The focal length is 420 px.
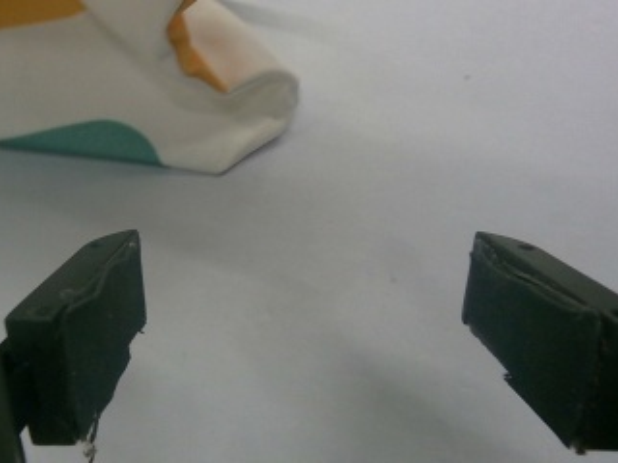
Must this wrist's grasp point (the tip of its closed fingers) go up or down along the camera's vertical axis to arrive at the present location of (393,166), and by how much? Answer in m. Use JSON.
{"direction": "up", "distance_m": 0.034}

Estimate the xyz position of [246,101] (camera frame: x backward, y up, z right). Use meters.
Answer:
(-0.169, 0.053, -0.026)

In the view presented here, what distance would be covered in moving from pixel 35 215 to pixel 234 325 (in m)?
0.095

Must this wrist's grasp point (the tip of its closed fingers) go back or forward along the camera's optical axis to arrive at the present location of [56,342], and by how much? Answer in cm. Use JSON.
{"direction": "back", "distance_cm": 5.3}

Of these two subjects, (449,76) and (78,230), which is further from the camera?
(449,76)

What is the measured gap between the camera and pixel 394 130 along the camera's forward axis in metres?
0.199

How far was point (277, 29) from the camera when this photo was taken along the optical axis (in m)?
0.249

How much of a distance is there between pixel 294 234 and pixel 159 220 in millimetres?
53

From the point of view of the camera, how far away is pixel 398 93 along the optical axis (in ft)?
0.709

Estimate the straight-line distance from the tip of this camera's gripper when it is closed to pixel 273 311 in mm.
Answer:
37

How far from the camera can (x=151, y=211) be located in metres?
0.163

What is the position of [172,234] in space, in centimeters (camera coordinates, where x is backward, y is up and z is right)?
(-15.7, -0.1, -5.3)

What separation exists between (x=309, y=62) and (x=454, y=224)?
12.2 cm

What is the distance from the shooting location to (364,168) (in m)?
0.183

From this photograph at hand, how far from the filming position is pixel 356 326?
0.461 ft

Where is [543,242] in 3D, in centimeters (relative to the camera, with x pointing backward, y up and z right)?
(-16.6, -0.4, 8.7)

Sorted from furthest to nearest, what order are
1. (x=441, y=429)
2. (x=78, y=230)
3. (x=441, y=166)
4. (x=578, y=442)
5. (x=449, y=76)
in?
1. (x=449, y=76)
2. (x=441, y=166)
3. (x=78, y=230)
4. (x=441, y=429)
5. (x=578, y=442)

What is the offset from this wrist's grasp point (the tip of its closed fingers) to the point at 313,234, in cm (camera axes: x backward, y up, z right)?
(-4.9, 0.5, 0.4)

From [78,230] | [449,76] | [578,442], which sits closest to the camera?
[578,442]

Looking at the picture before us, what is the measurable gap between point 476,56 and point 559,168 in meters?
0.087

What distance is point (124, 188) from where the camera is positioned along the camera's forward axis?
0.169 meters

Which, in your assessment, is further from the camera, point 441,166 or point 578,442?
point 441,166

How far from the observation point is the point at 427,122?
204 mm

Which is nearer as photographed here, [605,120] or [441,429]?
[441,429]

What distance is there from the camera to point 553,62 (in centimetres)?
23.8
